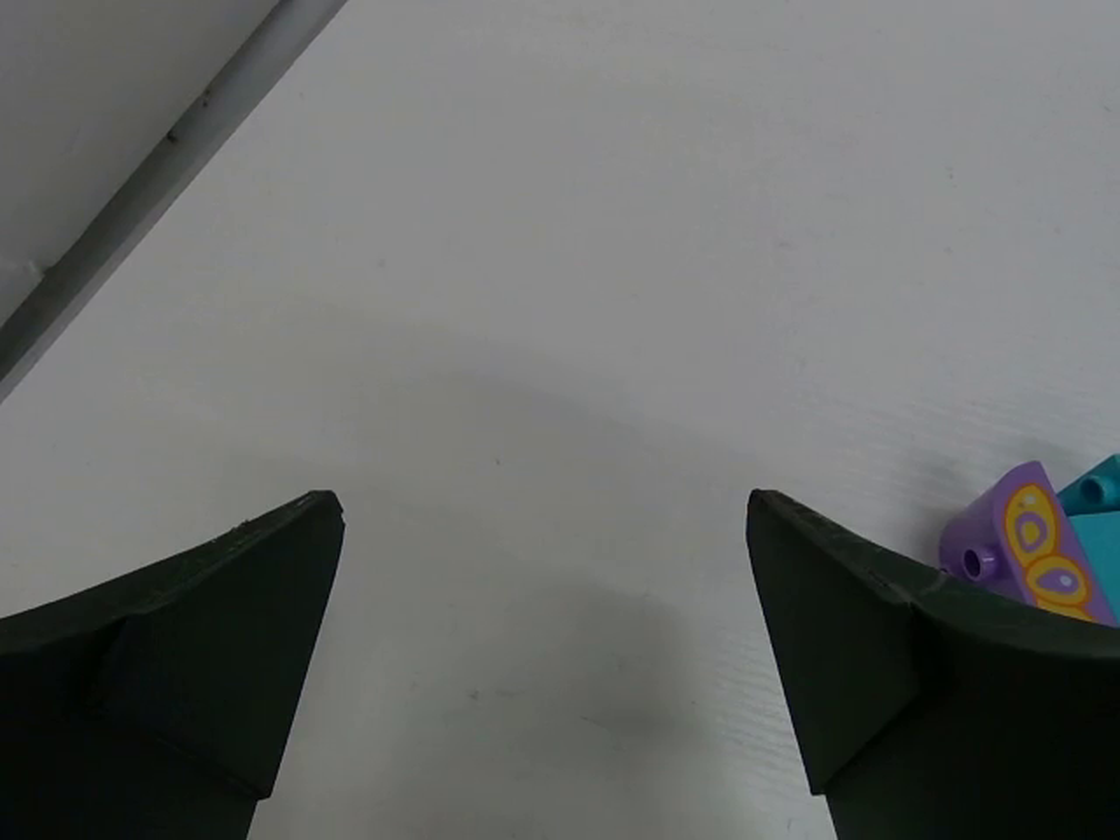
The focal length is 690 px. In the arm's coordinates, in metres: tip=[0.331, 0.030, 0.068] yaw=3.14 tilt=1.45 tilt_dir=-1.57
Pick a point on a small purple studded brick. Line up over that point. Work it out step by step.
Small purple studded brick: pixel (1012, 543)
Where the gripper would land: (552, 589)
Offset right in the image ≈ 0.114 m
Offset up in the image ≈ -0.002 m
Image right, in the arm's axes = (cos(yaw), sin(yaw)) = (cos(3.14), sin(3.14)) = (-1.000, 0.002)
Image up, in the arm's axes = (-sin(yaw), cos(yaw)) = (-0.002, -1.000)
Move = offset right · image right + offset up · image up = 0.114 · (-1.000, 0.002) + (-0.002) · (-0.002, -1.000) = (-0.114, 0.002) m
Target = tip + move = (0.331, 0.030) + (-0.114, 0.002) = (0.217, 0.032) m
Length of the move = √((-0.114)² + 0.002²) = 0.114 m
Lined up to begin with (within 0.02 m)? 0.114 ≥ 0.02, so no
